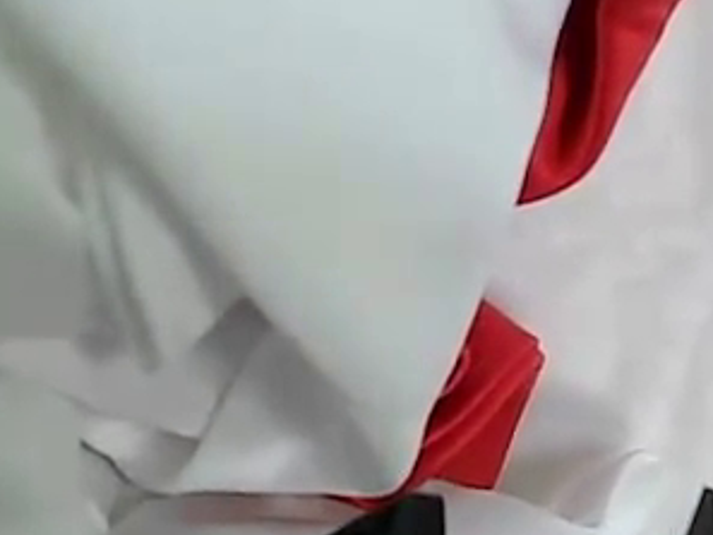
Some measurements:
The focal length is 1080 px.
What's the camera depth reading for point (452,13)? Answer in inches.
4.1 in.
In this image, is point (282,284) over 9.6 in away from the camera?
No.
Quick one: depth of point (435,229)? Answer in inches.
4.4 in.
